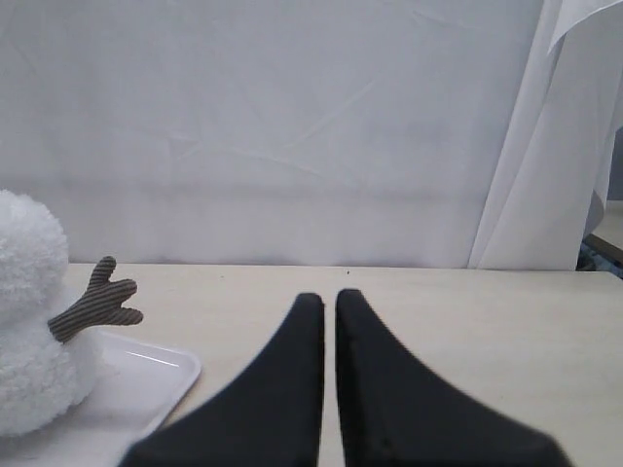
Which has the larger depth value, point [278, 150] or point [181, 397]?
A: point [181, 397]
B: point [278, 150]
B
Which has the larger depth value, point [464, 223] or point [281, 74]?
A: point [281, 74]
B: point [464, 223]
B
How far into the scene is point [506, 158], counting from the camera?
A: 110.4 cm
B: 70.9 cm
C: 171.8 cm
B
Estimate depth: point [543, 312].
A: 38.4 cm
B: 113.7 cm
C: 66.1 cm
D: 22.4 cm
C
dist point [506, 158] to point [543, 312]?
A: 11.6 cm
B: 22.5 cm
B
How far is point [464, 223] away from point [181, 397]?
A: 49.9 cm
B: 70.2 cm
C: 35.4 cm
A
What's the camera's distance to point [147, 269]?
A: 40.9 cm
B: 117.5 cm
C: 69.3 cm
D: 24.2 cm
C
